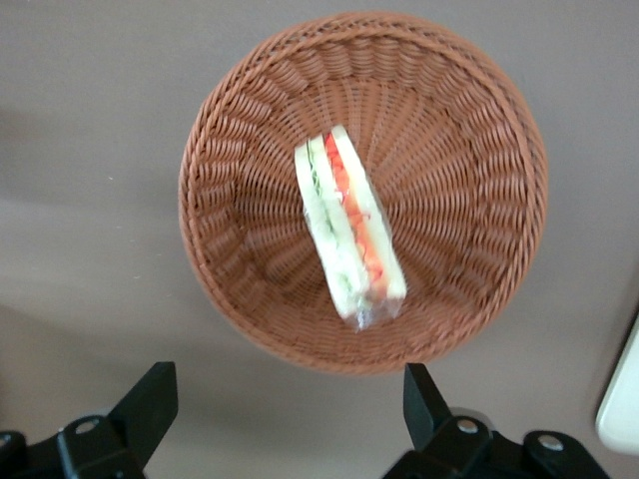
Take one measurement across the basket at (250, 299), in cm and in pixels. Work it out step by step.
Physical span: about 28.9 cm
Edges: (179, 193), (546, 193)
Span in pixels = 546 - 179 = 367 px
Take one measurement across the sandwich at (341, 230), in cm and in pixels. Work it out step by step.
Physical span: about 5.4 cm
Edges: (314, 240), (385, 216)
Span in pixels = sqrt((385 - 314)^2 + (240 - 216)^2) = 75 px
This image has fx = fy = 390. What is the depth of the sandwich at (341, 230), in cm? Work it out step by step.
Distance = focal length * physical span / span in pixels = 390 * 5.4 / 75 = 28.1 cm
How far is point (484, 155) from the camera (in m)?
0.33
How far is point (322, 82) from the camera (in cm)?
32.0
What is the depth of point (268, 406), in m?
0.43
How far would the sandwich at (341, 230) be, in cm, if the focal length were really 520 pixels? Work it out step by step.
Distance = focal length * physical span / span in pixels = 520 * 5.4 / 75 = 37.4 cm
